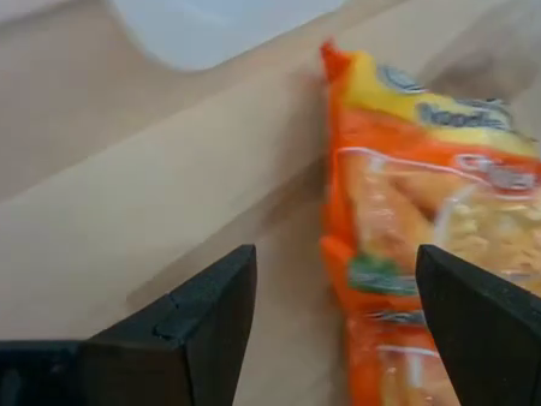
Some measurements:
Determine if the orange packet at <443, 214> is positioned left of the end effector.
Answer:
no
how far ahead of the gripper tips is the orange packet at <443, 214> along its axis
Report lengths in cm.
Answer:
3.2
